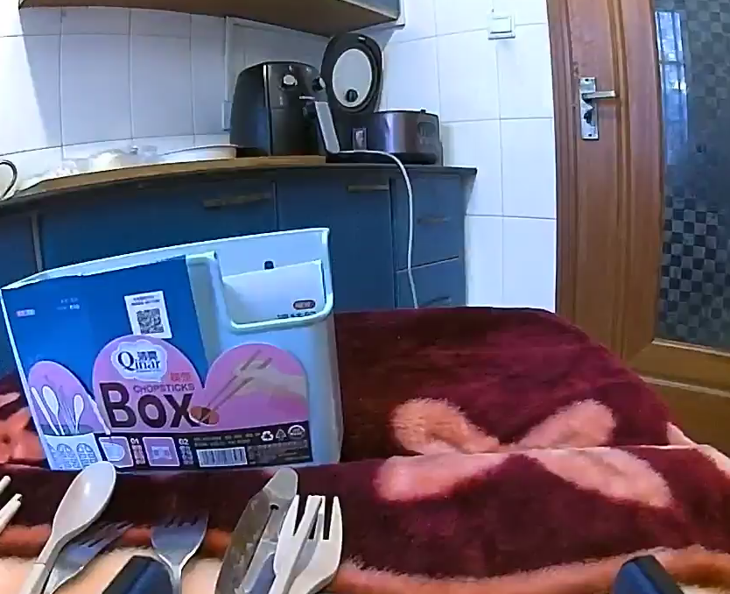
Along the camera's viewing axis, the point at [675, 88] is 46.4 inches out.
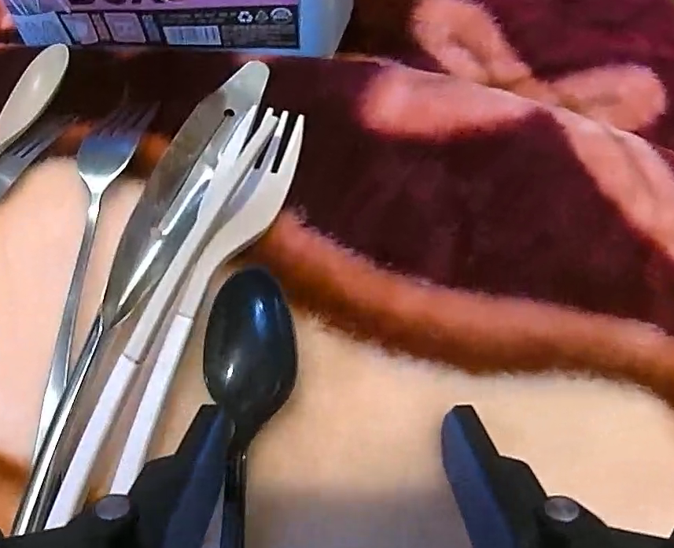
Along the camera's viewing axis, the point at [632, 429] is 4.6 inches out.
